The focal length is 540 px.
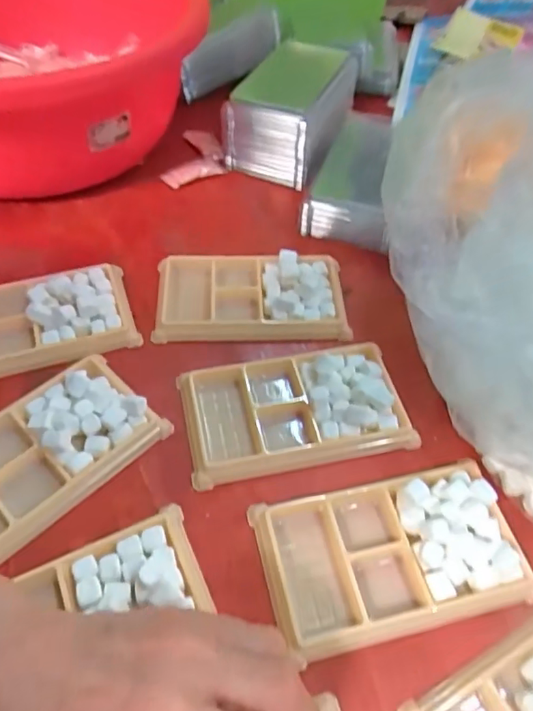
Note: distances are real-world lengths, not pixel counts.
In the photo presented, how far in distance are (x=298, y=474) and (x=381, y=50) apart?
0.49 meters

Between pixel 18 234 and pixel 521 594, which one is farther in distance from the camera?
pixel 18 234

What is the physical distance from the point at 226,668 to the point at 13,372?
0.776 feet

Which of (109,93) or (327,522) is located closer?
(327,522)

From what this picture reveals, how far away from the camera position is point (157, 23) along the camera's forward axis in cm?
54.8

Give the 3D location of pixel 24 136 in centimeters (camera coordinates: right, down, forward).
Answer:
(-16.4, -14.9, 36.4)

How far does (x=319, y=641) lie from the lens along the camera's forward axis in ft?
0.83

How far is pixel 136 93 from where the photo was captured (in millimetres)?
378

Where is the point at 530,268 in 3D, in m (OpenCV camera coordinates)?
(0.188, -0.062, 0.379)

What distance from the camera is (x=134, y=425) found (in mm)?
318

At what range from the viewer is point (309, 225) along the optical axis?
16.74 inches

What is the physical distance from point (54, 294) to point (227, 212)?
6.38 inches

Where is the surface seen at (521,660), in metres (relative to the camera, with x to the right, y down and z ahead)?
(0.118, 0.141, 0.248)

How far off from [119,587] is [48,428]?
0.10 meters

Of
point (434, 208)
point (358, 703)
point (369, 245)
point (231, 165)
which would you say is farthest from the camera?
point (231, 165)

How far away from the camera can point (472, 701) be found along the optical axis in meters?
0.24

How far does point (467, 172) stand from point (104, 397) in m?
0.32

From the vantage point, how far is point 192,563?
27.3cm

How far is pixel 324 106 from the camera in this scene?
0.44m

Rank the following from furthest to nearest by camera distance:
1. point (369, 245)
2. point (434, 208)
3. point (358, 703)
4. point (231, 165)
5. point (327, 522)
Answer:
1. point (231, 165)
2. point (369, 245)
3. point (434, 208)
4. point (327, 522)
5. point (358, 703)

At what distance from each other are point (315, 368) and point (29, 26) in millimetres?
471

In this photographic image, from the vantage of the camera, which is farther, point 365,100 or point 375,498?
point 365,100

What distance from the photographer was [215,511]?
0.975ft
